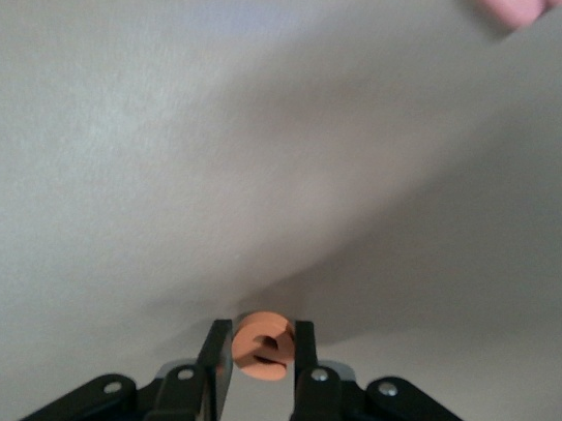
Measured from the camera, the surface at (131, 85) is 6 inches away.
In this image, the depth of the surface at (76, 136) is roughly 6 inches.
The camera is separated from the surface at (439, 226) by 6 inches.
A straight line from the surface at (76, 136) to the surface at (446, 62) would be 6 inches long.
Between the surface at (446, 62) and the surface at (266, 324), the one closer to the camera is the surface at (446, 62).
